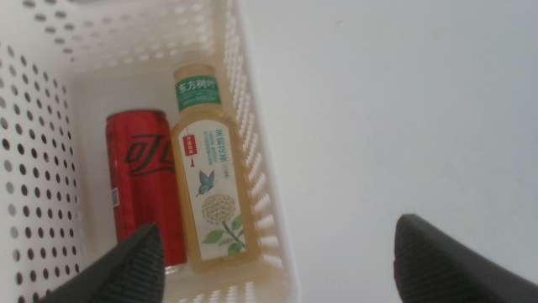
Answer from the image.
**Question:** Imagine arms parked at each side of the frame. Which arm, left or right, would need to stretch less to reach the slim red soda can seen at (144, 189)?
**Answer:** left

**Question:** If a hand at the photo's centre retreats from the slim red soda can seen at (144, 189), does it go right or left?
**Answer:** right

